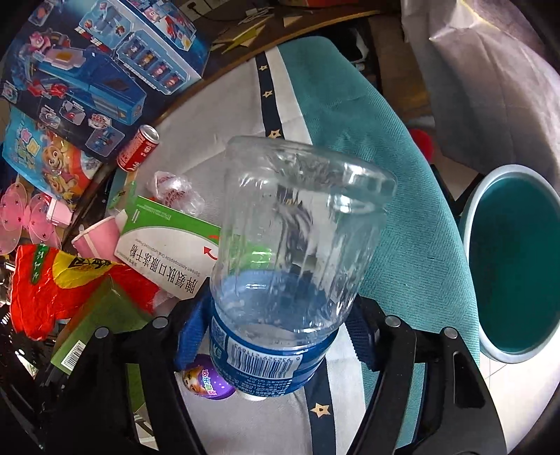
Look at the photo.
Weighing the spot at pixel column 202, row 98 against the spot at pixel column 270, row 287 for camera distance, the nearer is the spot at pixel column 270, row 287.
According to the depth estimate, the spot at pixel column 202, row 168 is 0.264 m from the camera.
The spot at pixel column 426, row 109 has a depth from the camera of 0.459 m.
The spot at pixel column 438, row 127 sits 0.344 m from the camera.
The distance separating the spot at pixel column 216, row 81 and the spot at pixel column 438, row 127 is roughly 0.484 m.
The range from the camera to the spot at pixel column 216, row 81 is 0.336 m.
